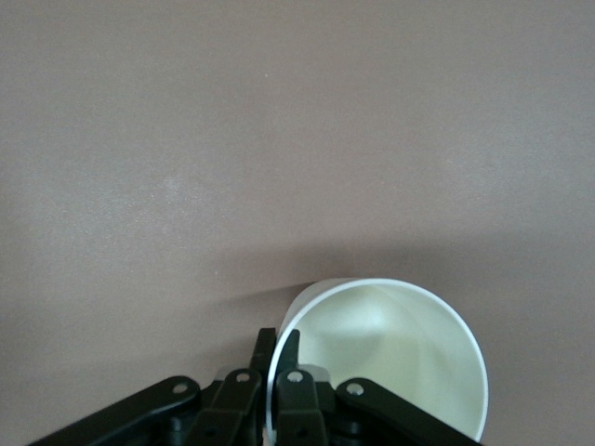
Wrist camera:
- How far is the surface at (x=297, y=124) from me, looking through this camera?
- 20.6 cm
- what is distance of the surface at (x=329, y=303) to the camera
- 20.0 cm
- How far does the surface at (x=28, y=222) lie from the point of view of this shot?
- 19.2 cm
- Could you tell me how far apart the surface at (x=329, y=303) and the surface at (x=59, y=46) really are?
- 20.4 cm
- Using depth, how far is the surface at (x=99, y=365) from the surface at (x=3, y=190)?
- 10.7 cm
- Is the surface at (x=425, y=229) in excess of 10 cm from the lens?
- Yep
- How far from the camera would you say the surface at (x=3, y=190) is?
- 19.1 cm
